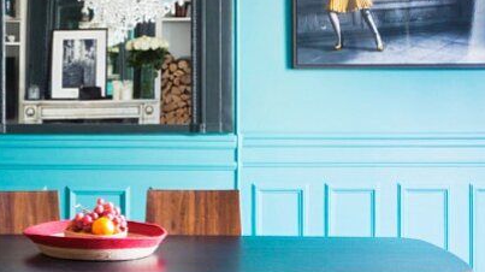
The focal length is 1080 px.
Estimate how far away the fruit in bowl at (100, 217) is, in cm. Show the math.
Endpoints: (68, 222), (127, 230)
True size ≈ 19.8 cm
Size in the image = √((127 − 68)² + (230 − 222)²) = 60 px
Distance from the camera = focal length × true size / size in the image = 1080 × 19.8 / 60 = 356.4 cm
